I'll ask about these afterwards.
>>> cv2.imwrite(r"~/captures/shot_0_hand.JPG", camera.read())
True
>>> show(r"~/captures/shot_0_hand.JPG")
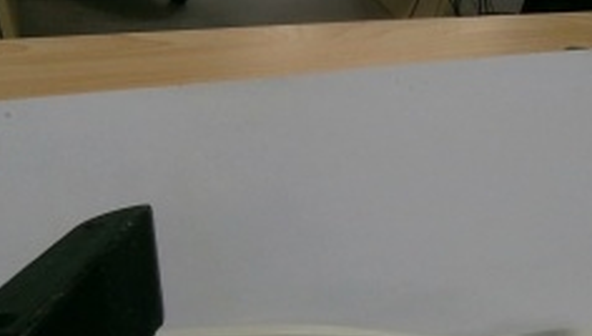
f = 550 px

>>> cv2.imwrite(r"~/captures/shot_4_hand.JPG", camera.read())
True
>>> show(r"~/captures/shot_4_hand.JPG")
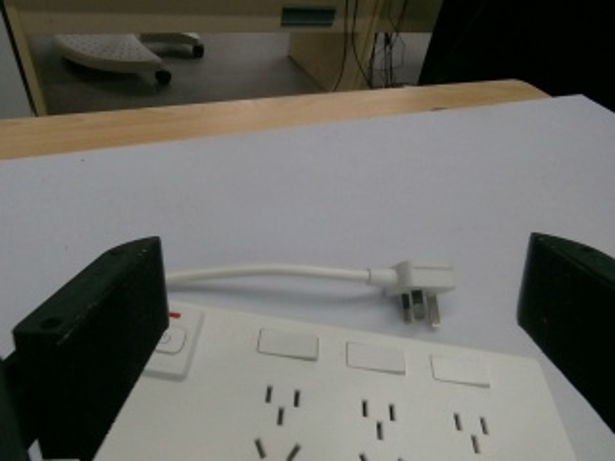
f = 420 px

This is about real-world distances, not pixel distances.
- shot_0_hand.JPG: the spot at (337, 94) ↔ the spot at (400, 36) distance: 14.4 cm
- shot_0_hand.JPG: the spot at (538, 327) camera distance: 20.7 cm
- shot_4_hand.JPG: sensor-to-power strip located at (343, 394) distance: 19.1 cm
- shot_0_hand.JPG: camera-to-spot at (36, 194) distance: 22.9 cm
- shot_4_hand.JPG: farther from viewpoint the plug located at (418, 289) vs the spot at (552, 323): The plug located at (418, 289)
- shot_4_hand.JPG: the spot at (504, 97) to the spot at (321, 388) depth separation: 44.1 cm
